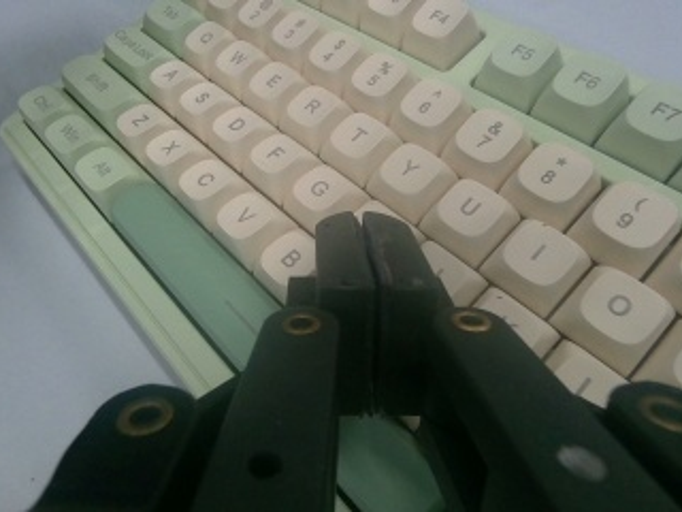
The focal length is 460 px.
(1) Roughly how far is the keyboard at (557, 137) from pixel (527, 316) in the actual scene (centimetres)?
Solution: 5.2cm
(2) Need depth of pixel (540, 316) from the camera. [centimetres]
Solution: 10.1cm
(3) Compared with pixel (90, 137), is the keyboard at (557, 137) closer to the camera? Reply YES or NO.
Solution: YES
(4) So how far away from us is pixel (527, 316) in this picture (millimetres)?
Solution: 99mm
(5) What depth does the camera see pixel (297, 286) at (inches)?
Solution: 3.6in
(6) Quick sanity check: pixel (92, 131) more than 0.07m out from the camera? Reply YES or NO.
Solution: YES
